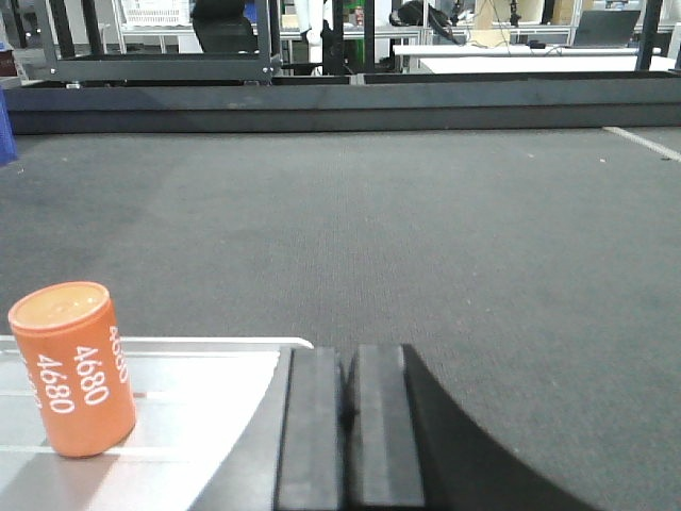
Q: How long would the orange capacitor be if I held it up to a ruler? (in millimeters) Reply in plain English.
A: The object referred to as the orange capacitor is roughly 93 mm long.
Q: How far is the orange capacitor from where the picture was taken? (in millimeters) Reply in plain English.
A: The camera is separated from the orange capacitor by 259 mm.
